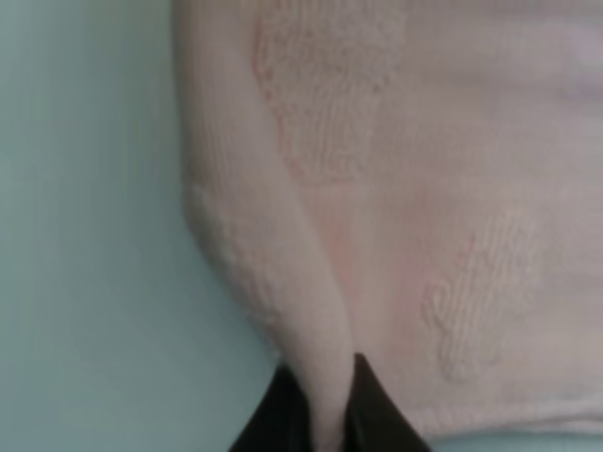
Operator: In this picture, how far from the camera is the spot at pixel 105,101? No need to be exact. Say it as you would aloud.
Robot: thirteen centimetres
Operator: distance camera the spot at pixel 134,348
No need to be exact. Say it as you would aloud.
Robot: fifteen centimetres
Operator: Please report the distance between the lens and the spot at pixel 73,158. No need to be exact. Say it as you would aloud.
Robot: fourteen centimetres
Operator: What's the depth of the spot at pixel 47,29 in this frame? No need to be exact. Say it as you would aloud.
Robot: thirteen centimetres
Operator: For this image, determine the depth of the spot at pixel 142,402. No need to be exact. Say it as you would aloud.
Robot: fifteen centimetres
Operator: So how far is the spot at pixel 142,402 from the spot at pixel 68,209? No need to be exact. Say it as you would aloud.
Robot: five centimetres
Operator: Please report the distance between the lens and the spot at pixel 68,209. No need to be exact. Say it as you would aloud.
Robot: fourteen centimetres
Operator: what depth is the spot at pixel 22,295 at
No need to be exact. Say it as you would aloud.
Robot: fifteen centimetres
